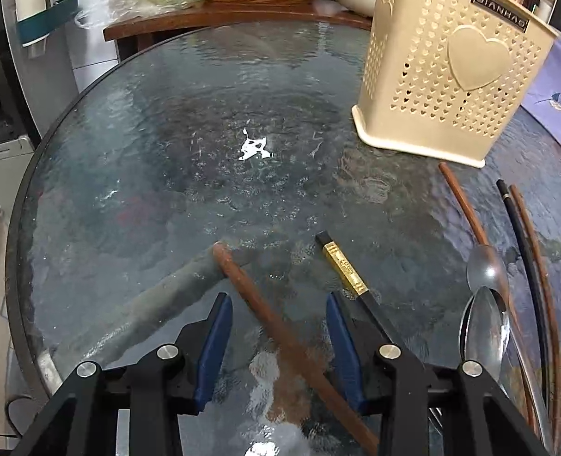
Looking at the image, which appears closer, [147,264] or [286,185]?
[147,264]

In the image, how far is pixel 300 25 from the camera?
45.2 cm

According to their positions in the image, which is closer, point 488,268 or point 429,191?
point 488,268

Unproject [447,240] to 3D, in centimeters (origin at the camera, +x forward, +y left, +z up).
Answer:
(16.7, -11.2, -0.8)

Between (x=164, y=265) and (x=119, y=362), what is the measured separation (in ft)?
0.190

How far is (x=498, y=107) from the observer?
0.165 metres

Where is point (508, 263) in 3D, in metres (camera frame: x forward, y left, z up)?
(0.158, -0.168, -0.027)

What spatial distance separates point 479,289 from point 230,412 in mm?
135

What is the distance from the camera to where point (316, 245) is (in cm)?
15.8

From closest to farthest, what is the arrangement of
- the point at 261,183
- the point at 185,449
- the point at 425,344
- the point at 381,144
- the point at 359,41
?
1. the point at 185,449
2. the point at 425,344
3. the point at 261,183
4. the point at 381,144
5. the point at 359,41

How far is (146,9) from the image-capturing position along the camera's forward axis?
1.649ft

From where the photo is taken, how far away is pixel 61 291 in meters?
0.125

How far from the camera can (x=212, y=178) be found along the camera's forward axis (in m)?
0.183

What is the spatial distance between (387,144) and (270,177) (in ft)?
0.338

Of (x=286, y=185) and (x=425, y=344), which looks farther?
(x=286, y=185)

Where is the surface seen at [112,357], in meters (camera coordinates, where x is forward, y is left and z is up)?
(0.111, 0.082, -0.064)

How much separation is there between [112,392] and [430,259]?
0.566 feet

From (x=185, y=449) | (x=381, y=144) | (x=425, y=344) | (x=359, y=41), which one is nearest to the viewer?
(x=185, y=449)

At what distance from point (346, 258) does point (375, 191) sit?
62 mm

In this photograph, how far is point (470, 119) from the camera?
180 mm

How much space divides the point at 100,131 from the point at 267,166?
0.532 ft

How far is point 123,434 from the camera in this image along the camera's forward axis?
8.8 centimetres

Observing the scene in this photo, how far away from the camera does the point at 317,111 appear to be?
24.2cm
